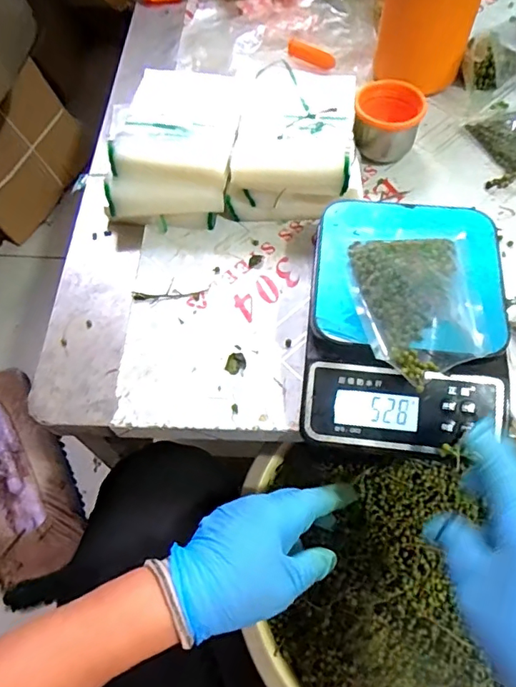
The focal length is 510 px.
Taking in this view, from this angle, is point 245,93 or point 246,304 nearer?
point 246,304

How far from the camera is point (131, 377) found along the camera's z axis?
1.392 ft

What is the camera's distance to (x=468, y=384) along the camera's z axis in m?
0.38

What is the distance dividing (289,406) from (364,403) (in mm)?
61

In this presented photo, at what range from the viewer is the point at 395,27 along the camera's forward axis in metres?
0.55

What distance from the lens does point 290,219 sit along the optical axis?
1.645 ft

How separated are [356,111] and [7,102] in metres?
0.75

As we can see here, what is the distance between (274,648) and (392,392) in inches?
9.41

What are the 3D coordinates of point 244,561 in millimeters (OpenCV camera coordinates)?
(-9, 143, 331)

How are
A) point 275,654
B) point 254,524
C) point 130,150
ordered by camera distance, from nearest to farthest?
point 254,524 < point 275,654 < point 130,150

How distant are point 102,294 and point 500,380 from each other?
344 mm

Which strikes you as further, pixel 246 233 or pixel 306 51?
pixel 306 51

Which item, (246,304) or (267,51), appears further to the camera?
(267,51)

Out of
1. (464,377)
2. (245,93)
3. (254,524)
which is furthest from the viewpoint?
(245,93)

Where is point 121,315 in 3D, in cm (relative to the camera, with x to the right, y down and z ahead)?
(-12.3, -2.5, 45.5)

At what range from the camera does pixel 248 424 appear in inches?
15.78

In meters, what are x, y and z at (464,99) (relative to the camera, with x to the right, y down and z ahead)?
(0.237, -0.280, 0.580)

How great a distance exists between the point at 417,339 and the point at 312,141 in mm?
218

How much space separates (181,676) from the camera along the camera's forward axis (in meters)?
0.39

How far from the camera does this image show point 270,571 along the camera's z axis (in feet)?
1.09

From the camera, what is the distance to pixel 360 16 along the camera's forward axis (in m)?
0.63

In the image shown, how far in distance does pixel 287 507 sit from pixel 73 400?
0.637ft

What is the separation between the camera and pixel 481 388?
379 millimetres
